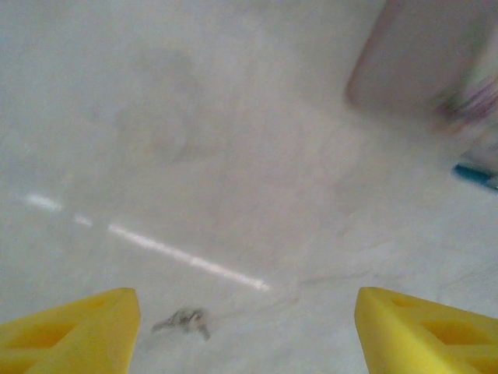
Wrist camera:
Is the key at (183, 320) sitting left or right of the fingertips?
Left
Compared with the jaws, is the padlock at (475, 174) on the left or the right?
Right
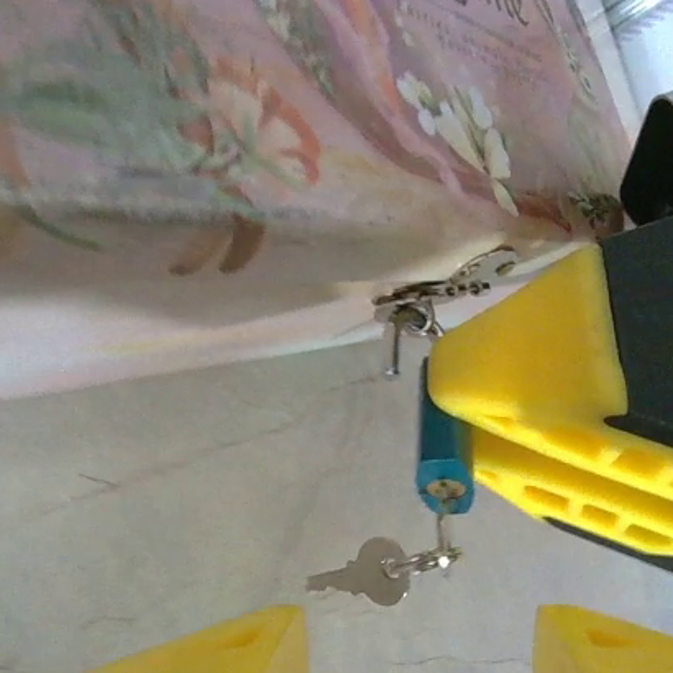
Is the pink box at (146, 132) sitting left or right of the fingertips?
Left
